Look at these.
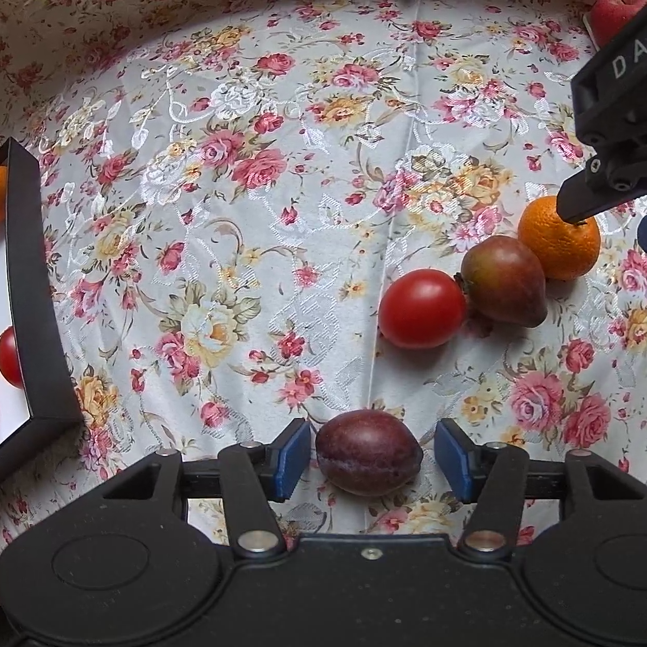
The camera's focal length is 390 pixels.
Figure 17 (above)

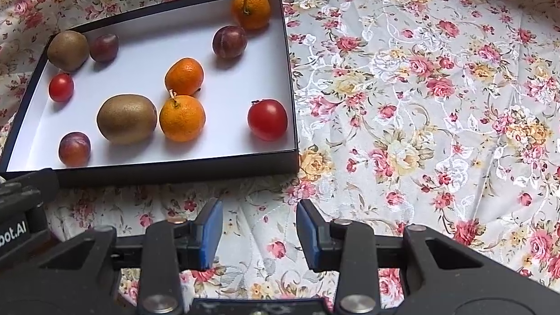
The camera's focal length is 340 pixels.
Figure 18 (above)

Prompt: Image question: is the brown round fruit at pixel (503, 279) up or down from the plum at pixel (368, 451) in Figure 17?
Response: up

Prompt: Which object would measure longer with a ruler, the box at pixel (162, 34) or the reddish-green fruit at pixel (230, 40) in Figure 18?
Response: box

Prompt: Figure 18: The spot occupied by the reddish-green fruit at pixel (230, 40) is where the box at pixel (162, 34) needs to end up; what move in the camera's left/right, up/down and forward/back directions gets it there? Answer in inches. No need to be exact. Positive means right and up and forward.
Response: 4, -1, -3

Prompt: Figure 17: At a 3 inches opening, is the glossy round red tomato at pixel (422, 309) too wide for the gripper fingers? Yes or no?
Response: No

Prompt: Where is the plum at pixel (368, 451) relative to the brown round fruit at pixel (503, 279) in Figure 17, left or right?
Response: left

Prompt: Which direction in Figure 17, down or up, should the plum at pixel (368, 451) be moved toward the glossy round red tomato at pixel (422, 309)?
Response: up

